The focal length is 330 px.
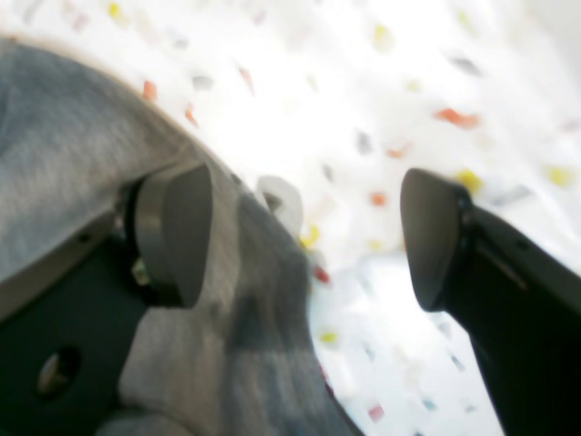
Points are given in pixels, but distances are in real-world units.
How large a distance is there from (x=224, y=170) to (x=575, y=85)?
0.514 feet

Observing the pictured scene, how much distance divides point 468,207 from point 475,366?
118 mm

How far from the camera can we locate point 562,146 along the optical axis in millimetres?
137

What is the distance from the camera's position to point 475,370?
15.5 cm

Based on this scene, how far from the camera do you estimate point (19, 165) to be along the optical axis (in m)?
0.148

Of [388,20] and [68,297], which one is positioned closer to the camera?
[68,297]

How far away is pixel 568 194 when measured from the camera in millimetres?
139

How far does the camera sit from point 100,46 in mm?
160

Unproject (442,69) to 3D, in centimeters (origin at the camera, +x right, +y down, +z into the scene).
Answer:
(6.6, -6.4, 14.1)

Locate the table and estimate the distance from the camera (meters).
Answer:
(399, 90), 0.144 meters

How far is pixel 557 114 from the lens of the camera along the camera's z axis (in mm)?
136

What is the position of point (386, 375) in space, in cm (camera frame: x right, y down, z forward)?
(4.7, 7.7, 16.1)

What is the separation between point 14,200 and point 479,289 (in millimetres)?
182

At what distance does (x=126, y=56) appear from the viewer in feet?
0.522

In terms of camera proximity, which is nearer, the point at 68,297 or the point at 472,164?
the point at 68,297

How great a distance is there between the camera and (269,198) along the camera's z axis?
0.517 feet

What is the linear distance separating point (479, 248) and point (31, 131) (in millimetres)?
174

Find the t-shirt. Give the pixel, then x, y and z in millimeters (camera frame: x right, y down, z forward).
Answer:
(5, 151), at (-124, -29, 148)
